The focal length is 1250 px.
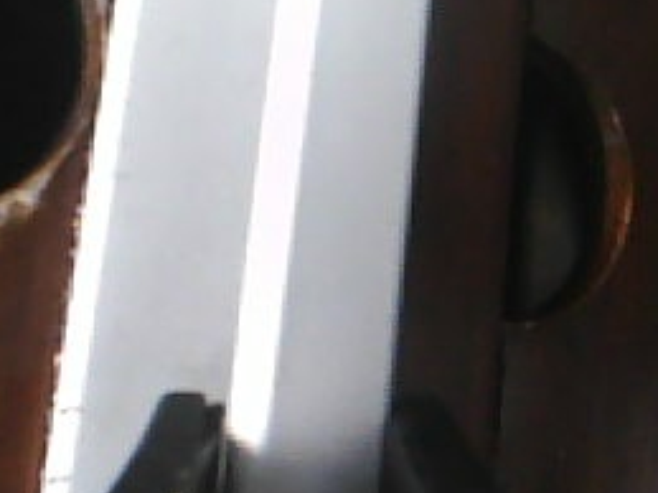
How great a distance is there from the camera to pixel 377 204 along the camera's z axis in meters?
0.110

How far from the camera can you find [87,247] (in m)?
0.131

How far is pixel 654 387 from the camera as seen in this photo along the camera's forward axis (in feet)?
0.602

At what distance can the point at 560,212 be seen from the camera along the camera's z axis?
0.580ft

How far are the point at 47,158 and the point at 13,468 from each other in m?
0.033

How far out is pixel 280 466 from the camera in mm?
104

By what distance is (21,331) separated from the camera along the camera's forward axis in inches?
5.30

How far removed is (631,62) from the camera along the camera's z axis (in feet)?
0.617

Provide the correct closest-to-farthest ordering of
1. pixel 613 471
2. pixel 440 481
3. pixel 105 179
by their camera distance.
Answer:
pixel 440 481 → pixel 105 179 → pixel 613 471

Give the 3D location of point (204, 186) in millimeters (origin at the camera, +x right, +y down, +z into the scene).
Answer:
(-13, -6, 132)

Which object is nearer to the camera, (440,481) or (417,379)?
(440,481)

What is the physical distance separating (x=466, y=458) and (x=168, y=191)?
0.047 meters

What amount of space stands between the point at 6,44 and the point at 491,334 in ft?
0.222

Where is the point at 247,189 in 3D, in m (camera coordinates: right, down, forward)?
(-0.009, -0.006, 0.132)

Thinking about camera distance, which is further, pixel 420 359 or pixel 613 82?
pixel 613 82

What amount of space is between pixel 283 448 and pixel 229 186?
0.120 ft

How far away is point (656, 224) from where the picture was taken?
0.187m

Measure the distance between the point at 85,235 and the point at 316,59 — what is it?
0.038 meters

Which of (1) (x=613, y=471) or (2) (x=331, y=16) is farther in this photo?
(1) (x=613, y=471)

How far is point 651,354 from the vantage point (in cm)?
18.4

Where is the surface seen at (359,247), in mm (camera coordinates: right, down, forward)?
(3, 0, 109)

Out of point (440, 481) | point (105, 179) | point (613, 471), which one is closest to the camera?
point (440, 481)
